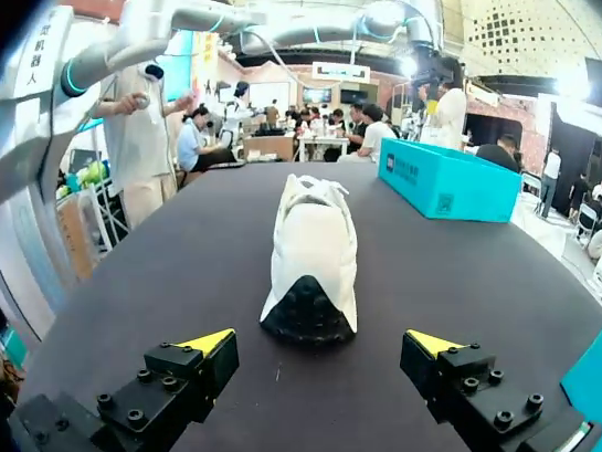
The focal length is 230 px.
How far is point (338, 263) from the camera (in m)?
0.17
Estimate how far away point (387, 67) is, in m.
4.99
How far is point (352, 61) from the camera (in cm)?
478.9
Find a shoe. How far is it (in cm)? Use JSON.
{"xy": [310, 255], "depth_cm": 16.2}
